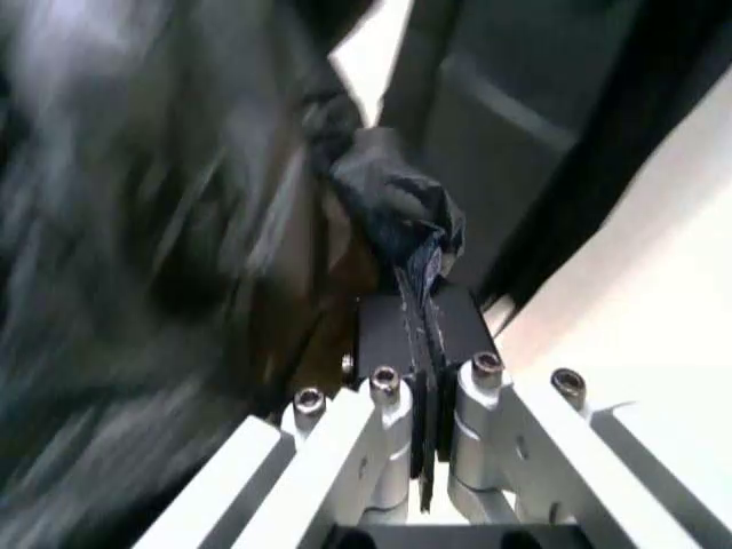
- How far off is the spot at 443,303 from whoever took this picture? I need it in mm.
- It's about 113 millimetres away.
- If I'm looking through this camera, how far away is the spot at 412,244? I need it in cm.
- 12 centimetres from the camera.
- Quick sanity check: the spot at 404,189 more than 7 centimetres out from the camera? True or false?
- true
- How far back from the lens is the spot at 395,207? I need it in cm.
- It's roughly 12 centimetres from the lens.
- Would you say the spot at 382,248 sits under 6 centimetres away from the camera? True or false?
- false
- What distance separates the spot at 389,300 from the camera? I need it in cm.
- 12 centimetres, roughly.
